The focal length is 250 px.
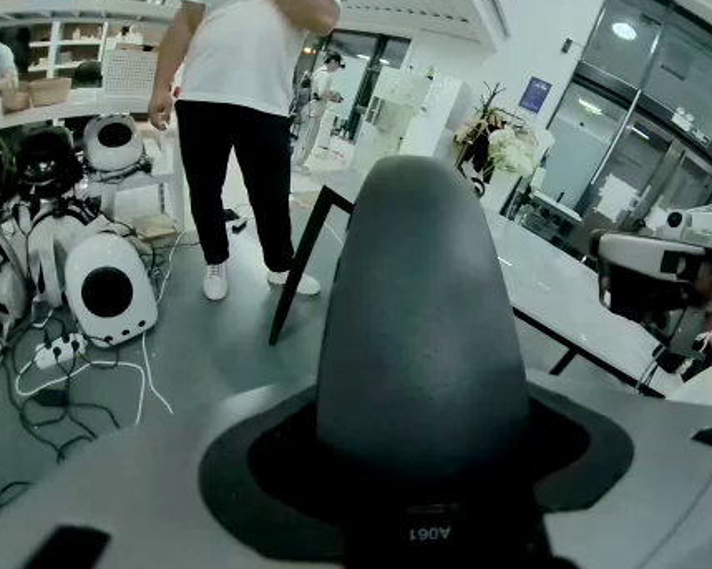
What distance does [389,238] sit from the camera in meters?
0.096

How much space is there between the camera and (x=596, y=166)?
6.931 feet

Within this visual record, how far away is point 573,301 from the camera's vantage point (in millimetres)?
485

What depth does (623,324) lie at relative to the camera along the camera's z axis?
45.6 centimetres

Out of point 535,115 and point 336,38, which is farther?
point 336,38

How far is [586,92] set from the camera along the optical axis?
5.949 feet

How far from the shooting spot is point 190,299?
3.735ft

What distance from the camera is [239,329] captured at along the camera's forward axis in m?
1.104

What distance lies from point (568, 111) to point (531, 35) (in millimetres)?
1205

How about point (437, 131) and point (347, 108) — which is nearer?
point (437, 131)

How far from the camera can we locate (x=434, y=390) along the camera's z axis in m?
0.071

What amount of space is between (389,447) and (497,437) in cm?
3.5

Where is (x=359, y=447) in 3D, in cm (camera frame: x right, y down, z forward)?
(-0.1, 5.0, 7.3)

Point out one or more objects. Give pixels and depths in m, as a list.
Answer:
- dark grey telephone [422, 325]: 0.077 m

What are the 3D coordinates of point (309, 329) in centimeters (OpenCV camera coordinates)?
(-21.9, 20.9, 120.0)

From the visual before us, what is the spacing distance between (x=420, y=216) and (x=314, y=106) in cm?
366.2

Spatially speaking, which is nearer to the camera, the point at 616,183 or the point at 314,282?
the point at 314,282

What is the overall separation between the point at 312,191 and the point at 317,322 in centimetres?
191.4
